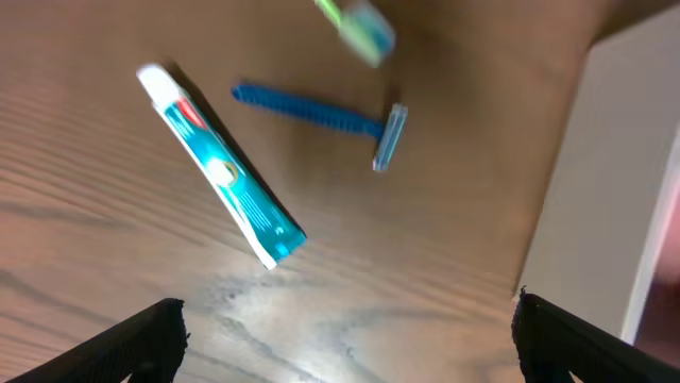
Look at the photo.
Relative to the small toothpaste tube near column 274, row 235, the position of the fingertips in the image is lower.
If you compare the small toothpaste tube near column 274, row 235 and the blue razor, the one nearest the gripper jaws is the small toothpaste tube.
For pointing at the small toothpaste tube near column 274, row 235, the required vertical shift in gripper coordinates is down.
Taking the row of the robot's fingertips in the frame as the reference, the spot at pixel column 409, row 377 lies below it.
